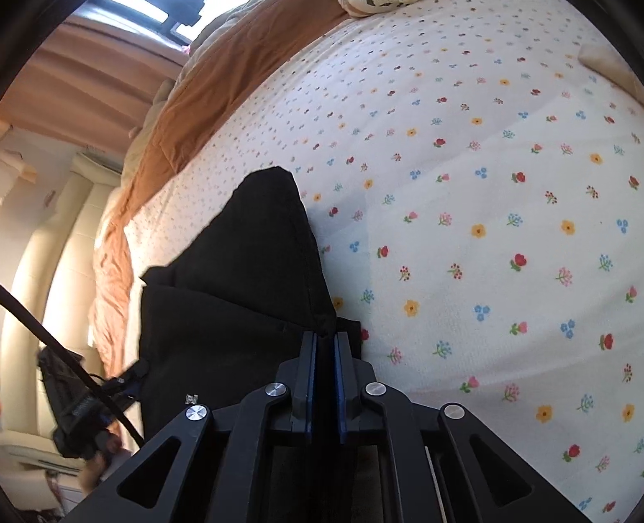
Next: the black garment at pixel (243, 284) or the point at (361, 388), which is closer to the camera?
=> The point at (361, 388).
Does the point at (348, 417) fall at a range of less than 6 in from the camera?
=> Yes.
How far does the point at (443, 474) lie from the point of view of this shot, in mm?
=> 49 mm.
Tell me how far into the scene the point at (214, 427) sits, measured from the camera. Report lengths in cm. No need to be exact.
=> 6 cm.
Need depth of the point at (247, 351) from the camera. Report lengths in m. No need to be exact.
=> 0.15 m.
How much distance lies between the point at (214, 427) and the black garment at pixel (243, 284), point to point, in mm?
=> 108 mm.
